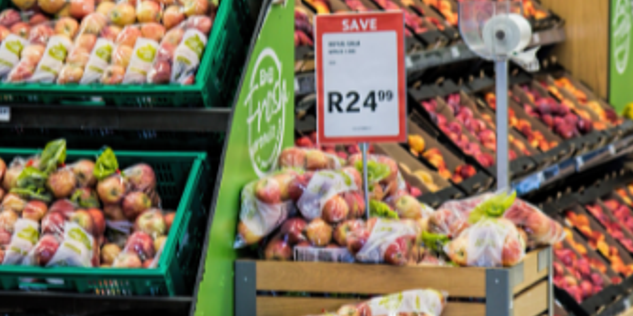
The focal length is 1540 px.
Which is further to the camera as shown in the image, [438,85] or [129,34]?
[438,85]

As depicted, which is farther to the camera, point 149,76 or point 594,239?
point 594,239

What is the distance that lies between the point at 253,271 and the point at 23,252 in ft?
1.98

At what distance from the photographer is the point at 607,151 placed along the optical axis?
20.8ft

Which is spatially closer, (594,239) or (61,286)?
(61,286)

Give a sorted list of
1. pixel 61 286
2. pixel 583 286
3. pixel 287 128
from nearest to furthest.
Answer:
pixel 61 286 → pixel 287 128 → pixel 583 286

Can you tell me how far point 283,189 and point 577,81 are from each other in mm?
3497

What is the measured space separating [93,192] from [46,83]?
30 cm

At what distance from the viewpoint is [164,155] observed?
369 centimetres

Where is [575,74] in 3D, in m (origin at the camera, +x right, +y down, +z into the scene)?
(1.18, -0.38, 7.10)

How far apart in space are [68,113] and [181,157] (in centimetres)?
30

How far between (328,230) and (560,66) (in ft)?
11.4

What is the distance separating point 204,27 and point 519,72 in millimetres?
2953

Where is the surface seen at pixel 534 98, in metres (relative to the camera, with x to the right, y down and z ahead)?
(0.88, -0.24, 6.30)

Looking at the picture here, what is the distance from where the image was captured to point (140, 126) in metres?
3.68

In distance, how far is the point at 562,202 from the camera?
5.98 metres

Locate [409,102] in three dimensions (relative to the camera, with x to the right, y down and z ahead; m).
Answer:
(0.33, -0.20, 5.54)

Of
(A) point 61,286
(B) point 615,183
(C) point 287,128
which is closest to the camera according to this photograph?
(A) point 61,286

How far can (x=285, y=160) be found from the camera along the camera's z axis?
162 inches

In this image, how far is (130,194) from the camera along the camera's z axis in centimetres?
361

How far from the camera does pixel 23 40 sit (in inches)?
150

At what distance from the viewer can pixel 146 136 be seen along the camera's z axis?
3734 mm

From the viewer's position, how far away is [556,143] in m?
5.98
